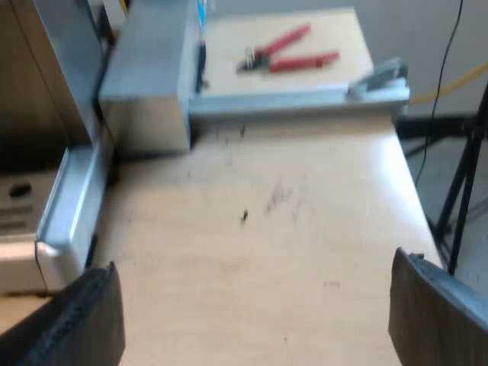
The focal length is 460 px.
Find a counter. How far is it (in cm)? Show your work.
Pixel: (259, 229)
Edge pixels: (99, 241), (432, 241)
Size in pixels = 432 - 99 = 333 px
Real size ≈ 30.0 cm
Depth = focal length × real size / size in pixels = 460 × 30.0 / 333 = 41.4 cm
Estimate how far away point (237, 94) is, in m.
0.530
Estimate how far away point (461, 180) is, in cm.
106.7
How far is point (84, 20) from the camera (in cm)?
46.7
